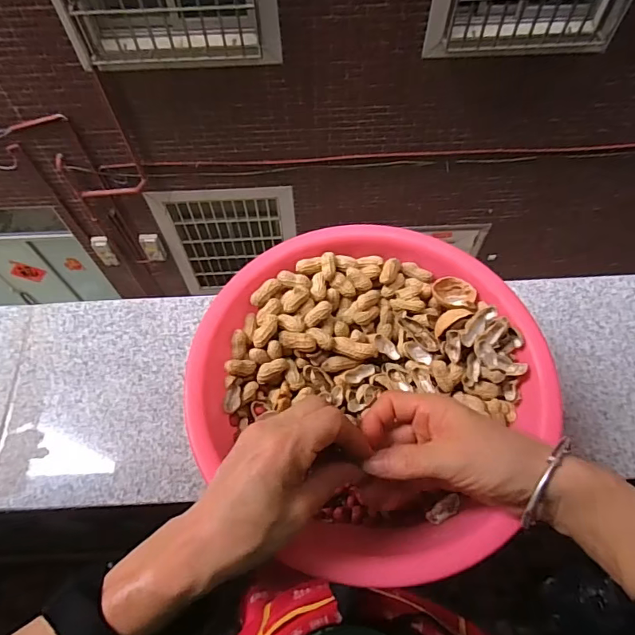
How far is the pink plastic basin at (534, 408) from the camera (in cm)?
38.1
